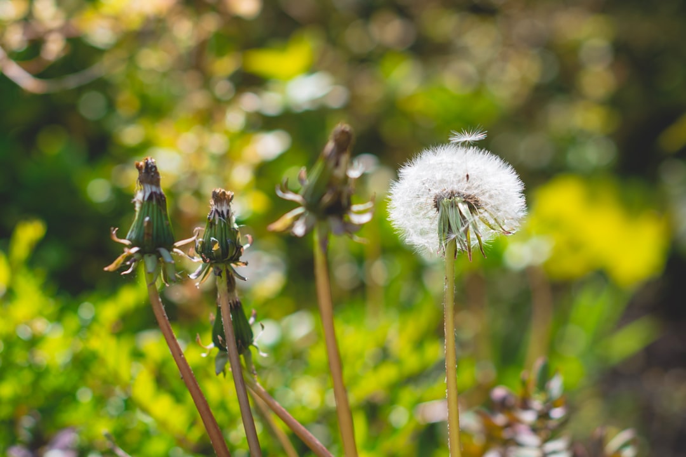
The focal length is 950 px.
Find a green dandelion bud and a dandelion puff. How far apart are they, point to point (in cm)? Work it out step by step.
Green dandelion bud: at (148, 228), depth ≈ 26.4 cm
Dandelion puff: at (455, 198), depth ≈ 27.4 cm
Offset in the image plane ≈ 8.7 cm
Depth offset = 27.4 - 26.4 = 1.0 cm
Straight-line distance = sqrt(offset in the image plane^2 + depth offset^2) = sqrt(8.7^2 + 1.0^2) = 8.8 cm
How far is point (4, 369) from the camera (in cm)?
37.5
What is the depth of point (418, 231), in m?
0.289
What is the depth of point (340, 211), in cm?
26.9
